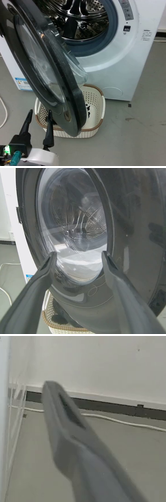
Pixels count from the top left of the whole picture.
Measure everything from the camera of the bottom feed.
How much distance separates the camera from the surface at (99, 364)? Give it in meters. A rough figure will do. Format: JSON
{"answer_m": 1.01}
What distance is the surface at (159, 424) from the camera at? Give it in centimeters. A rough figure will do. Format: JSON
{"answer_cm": 111}
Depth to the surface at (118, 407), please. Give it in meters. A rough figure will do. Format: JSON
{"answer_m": 1.10}
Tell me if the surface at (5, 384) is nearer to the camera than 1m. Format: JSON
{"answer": true}
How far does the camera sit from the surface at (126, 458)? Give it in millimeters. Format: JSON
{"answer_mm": 938}
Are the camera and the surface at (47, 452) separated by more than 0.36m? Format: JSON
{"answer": true}
